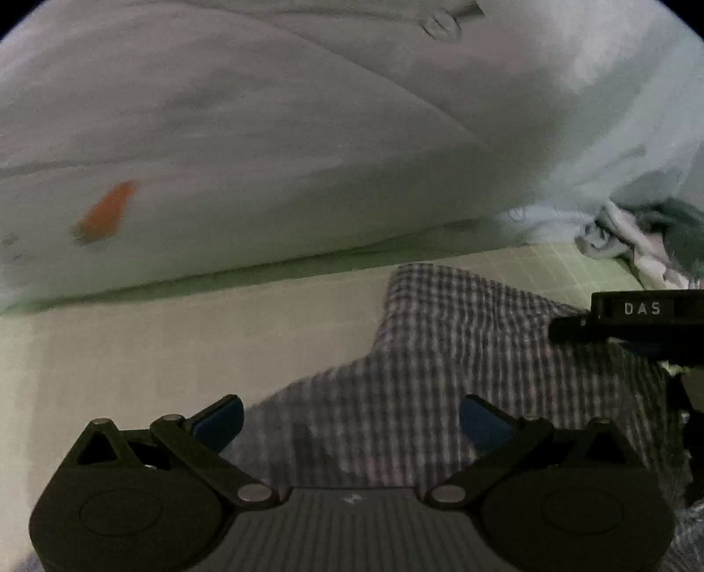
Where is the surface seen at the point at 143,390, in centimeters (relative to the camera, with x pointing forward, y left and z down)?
(20.9, 15.7, 5.3)

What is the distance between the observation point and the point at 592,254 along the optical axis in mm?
350

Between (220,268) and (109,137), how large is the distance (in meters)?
0.15

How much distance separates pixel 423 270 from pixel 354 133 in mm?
127

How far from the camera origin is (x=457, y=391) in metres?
0.20

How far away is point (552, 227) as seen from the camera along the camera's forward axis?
0.37 metres

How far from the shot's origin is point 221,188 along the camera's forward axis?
0.23 m

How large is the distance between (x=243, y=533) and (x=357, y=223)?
271 mm

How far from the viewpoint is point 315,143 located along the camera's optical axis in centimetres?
22.7

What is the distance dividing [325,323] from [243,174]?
0.13 m

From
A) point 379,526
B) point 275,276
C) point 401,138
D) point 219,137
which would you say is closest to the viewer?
point 379,526

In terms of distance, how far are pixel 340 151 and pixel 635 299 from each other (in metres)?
0.24

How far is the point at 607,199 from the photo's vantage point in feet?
1.22

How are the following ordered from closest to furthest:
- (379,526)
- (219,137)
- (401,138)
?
(379,526)
(219,137)
(401,138)

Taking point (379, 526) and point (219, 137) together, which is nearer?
point (379, 526)

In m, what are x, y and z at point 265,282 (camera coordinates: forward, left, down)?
(0.279, 0.075, -0.032)

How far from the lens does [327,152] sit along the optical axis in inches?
9.21

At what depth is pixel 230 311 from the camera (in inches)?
10.15

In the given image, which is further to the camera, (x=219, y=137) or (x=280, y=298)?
(x=280, y=298)

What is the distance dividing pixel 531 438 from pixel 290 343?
0.629 feet

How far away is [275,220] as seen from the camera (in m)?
0.26

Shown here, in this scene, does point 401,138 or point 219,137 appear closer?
point 219,137

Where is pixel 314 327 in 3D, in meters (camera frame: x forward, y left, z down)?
(0.254, 0.029, 0.005)
